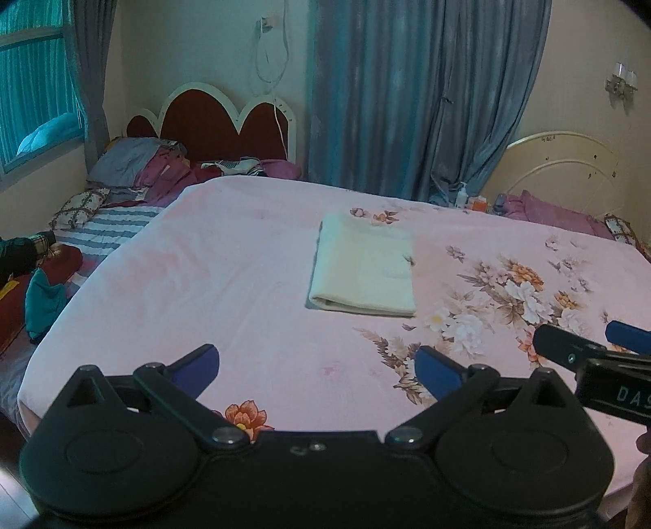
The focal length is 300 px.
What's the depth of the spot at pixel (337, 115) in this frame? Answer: Depth: 5.3 feet.
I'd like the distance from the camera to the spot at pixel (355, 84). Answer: Depth: 4.9 feet.
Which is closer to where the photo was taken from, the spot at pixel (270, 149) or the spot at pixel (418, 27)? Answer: The spot at pixel (418, 27) is closer.
